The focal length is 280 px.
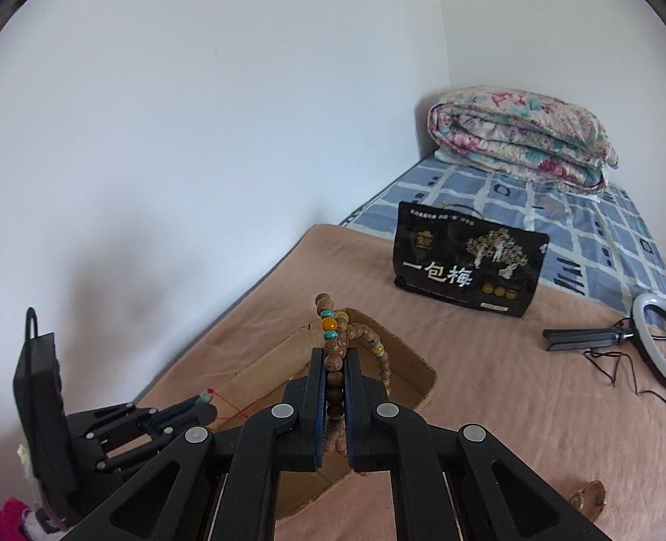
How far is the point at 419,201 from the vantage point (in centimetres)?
74.4

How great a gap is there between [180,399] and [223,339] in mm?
128

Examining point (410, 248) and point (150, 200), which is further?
point (410, 248)

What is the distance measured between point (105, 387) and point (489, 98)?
1.252 meters

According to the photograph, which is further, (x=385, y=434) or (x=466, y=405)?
(x=466, y=405)

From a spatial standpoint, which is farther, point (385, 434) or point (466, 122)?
point (466, 122)

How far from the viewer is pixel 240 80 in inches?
14.48

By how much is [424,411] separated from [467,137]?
0.920 m

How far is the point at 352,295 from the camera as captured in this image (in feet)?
1.560

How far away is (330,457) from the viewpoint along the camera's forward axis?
0.881 feet

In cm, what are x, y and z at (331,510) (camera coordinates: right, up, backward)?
(-0.2, -26.1, -22.1)

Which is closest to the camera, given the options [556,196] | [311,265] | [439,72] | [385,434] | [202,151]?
[385,434]

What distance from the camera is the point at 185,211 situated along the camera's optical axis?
38.2cm

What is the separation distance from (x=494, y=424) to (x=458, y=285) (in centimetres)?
21.4

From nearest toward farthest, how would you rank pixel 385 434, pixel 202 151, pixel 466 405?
pixel 385 434, pixel 466 405, pixel 202 151

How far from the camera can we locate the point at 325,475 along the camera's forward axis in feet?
0.824

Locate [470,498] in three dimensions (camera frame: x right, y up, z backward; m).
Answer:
(0.033, -0.055, -0.044)

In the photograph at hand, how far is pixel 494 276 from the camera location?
1.195 ft

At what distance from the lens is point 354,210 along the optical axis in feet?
2.463

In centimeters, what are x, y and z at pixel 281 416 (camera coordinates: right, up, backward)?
(-1.5, -4.3, -7.3)

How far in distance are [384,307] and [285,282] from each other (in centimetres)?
19.3

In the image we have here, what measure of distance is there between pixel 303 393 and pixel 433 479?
0.054m

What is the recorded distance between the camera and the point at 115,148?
0.259m
